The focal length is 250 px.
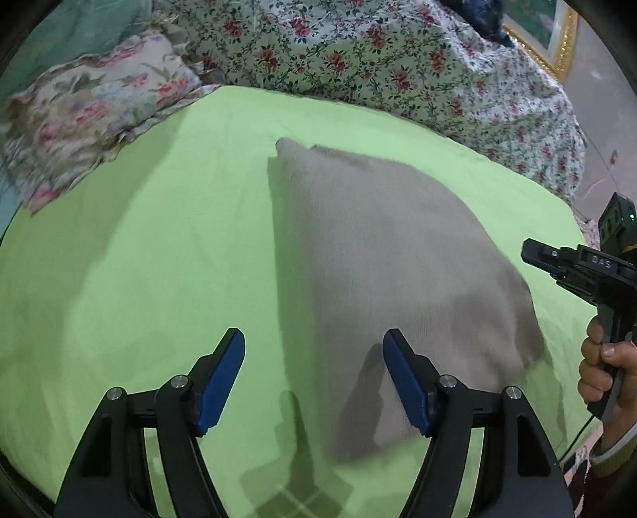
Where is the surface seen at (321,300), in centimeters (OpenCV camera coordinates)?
(0.4, 2.0, 15.6)

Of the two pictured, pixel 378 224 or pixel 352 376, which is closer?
pixel 352 376

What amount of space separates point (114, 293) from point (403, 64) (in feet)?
2.008

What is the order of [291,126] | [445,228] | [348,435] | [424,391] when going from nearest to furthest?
[424,391] < [348,435] < [445,228] < [291,126]

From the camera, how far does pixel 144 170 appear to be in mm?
263

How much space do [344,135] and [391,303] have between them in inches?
12.89

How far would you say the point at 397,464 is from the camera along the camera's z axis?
0.133 metres

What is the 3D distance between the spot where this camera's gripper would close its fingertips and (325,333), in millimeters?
18

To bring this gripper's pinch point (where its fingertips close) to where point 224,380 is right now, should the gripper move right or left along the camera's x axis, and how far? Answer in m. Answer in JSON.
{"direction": "left", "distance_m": 0.034}

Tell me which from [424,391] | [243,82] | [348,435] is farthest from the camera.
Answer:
[243,82]

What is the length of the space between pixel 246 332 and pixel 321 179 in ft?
0.478

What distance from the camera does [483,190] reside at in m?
0.406

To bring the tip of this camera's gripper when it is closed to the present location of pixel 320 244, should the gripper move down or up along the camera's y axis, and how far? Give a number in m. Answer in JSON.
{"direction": "up", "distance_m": 0.052}

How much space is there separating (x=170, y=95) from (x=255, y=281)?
1.336ft

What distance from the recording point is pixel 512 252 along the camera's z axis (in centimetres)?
31.5

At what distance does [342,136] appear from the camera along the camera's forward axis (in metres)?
0.368

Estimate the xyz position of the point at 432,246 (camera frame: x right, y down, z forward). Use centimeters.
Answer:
(10.1, -1.9, 19.4)

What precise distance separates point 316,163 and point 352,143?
171 millimetres

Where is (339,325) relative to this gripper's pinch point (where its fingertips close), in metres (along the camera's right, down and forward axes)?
(0.015, -0.001, 0.015)

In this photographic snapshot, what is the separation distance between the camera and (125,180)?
0.810ft

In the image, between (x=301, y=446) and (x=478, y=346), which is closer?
(x=301, y=446)

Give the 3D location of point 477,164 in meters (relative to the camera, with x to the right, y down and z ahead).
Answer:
(0.401, -0.254, 0.468)

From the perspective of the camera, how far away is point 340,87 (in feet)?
1.398

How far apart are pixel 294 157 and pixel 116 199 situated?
0.755ft

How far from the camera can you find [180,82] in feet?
1.058

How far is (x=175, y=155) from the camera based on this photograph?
0.937 ft

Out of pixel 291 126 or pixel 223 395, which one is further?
pixel 291 126
